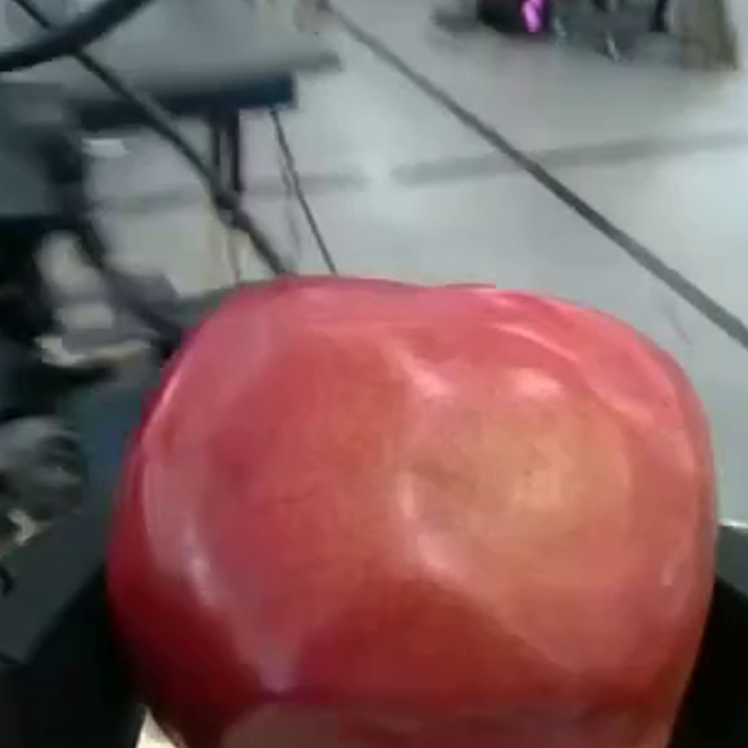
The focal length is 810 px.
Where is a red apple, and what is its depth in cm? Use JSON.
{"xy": [411, 556], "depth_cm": 6.2}
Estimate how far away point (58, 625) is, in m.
0.065
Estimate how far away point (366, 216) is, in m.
2.580
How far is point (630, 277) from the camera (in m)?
2.229
